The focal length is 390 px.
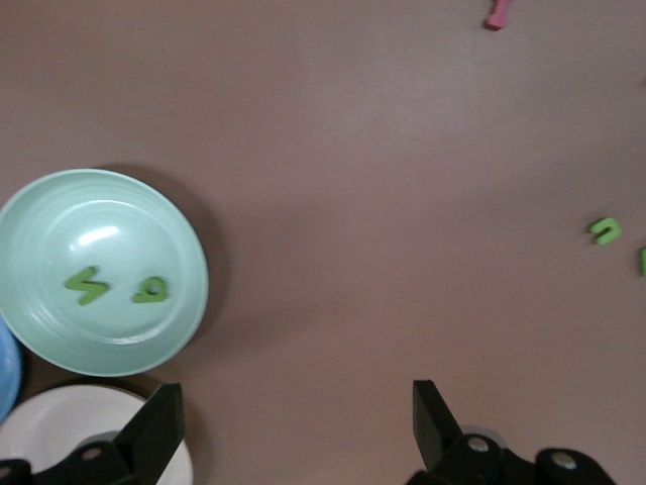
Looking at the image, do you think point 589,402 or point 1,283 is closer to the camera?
point 1,283

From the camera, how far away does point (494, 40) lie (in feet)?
1.173

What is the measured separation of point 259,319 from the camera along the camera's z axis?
401 mm

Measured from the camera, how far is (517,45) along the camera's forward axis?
359 mm

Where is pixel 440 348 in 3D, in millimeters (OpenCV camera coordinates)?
(123, 111, 416)

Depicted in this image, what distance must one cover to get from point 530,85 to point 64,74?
429mm

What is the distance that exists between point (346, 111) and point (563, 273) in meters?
0.280

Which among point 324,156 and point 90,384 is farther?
point 90,384

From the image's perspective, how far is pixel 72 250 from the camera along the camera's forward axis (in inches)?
14.67

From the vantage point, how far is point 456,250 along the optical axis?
0.395 m

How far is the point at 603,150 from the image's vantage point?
38.2 cm

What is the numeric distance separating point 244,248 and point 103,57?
21.2 centimetres

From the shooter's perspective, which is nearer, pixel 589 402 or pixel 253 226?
pixel 253 226

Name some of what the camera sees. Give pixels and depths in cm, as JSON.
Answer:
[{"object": "loose green letter", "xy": [605, 229], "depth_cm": 39.8}]

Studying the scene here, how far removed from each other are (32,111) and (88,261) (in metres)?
0.144

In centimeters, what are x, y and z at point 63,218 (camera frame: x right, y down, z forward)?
(-24.7, -2.4, 36.5)

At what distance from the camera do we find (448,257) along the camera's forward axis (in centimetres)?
39.7

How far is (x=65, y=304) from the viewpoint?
38.2 centimetres
